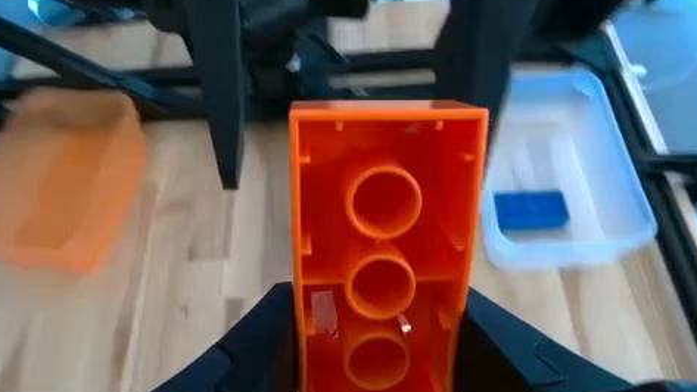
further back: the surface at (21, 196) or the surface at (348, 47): the surface at (348, 47)
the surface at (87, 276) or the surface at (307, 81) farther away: the surface at (307, 81)
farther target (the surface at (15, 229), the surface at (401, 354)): the surface at (15, 229)
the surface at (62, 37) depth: 63.5 cm
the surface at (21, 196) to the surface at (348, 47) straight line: 40.8 cm
